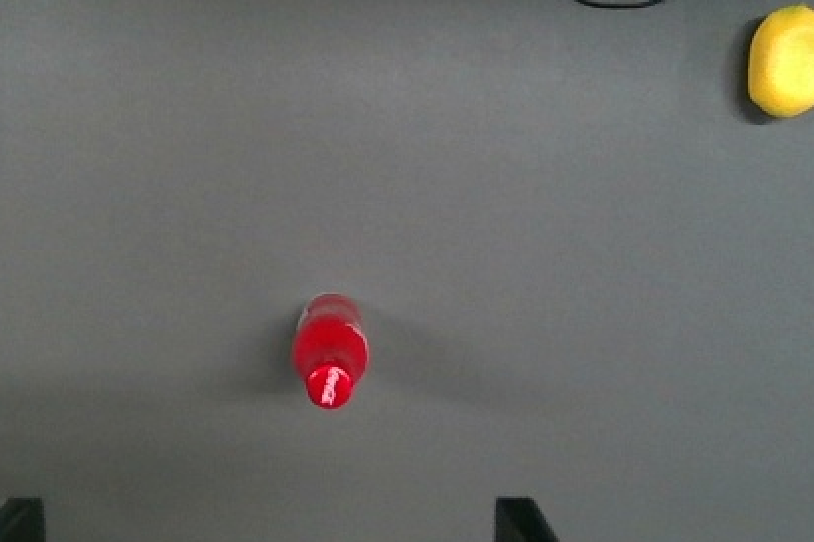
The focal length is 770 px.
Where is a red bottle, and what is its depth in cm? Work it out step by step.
Location: (332, 352)
Endpoints: (292, 351), (368, 351)
Size in the image = 368 − 292 = 76 px
Actual size ≈ 4.9 cm
Depth = focal length × actual size / size in the image = 770 × 4.9 / 76 = 49.6 cm
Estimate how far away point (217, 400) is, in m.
0.637
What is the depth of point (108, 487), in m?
0.647
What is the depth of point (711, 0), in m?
0.595
